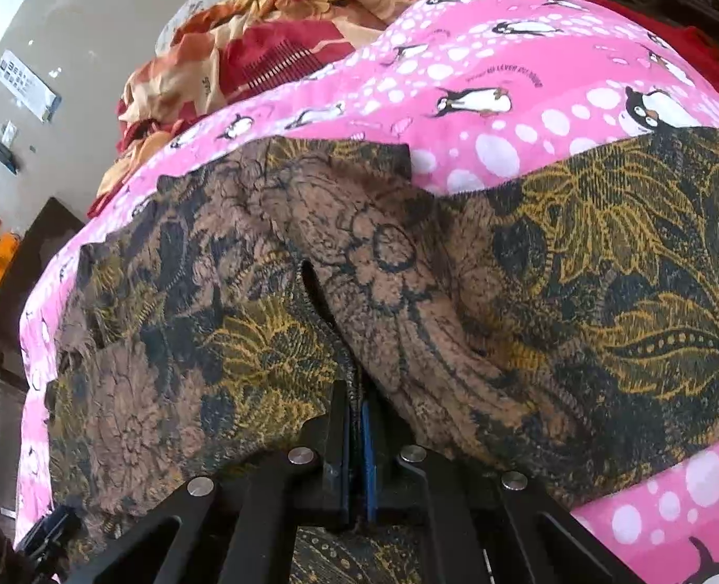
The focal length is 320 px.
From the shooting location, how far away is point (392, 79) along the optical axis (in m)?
0.214

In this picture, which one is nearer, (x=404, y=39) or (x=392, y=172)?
(x=392, y=172)

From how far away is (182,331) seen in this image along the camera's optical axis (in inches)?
6.40

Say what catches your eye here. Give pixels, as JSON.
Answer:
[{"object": "wall", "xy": [82, 16]}]

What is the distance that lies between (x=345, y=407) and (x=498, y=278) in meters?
0.081

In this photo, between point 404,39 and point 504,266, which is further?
point 404,39

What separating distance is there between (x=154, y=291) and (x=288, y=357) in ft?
0.423

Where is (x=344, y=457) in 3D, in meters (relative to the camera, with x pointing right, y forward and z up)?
(-0.004, 0.076, -0.042)

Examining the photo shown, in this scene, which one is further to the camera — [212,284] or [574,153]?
[212,284]

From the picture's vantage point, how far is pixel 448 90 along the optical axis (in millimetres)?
174

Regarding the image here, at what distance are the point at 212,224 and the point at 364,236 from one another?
11.2 centimetres

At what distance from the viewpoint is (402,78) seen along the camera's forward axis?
20.7 centimetres

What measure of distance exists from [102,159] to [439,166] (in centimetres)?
159.1

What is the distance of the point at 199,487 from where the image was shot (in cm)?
5.9

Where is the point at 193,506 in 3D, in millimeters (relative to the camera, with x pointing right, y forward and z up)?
(-36, 53, -47)

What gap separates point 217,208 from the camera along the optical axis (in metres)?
0.185

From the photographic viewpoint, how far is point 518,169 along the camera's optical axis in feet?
0.434

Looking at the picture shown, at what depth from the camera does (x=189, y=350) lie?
0.511ft
